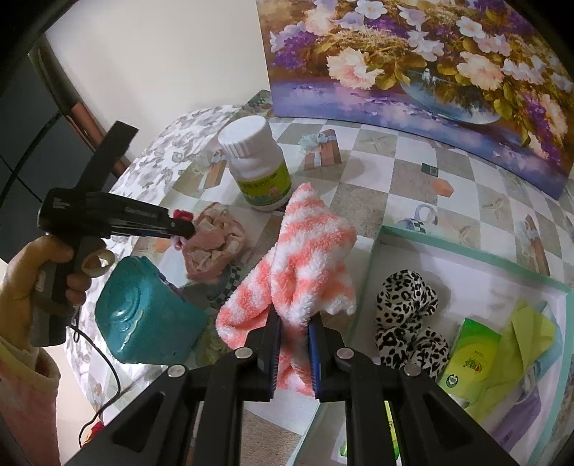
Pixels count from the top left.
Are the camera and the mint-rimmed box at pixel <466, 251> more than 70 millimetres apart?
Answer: Yes
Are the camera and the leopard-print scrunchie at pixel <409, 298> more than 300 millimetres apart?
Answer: No
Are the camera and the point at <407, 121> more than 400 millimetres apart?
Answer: No
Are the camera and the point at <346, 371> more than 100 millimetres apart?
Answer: No
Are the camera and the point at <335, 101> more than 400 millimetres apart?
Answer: No
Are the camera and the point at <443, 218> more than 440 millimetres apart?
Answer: No
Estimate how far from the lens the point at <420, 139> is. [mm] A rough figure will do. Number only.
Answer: 267
